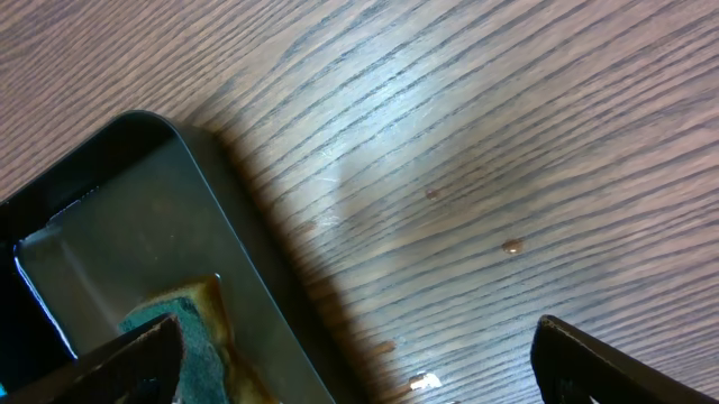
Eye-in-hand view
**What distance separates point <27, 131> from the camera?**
Maybe 22.5 cm.

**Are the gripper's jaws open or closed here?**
The gripper is open.

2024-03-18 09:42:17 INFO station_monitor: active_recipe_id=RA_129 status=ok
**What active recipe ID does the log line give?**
RA_129

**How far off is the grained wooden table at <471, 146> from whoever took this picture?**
Approximately 17.9 cm.

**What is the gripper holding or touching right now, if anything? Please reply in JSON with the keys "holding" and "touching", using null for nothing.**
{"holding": null, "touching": null}

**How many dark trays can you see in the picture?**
There is one dark tray.

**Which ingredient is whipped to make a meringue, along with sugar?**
Egg whites

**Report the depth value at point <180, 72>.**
Roughly 19.9 cm from the viewpoint.

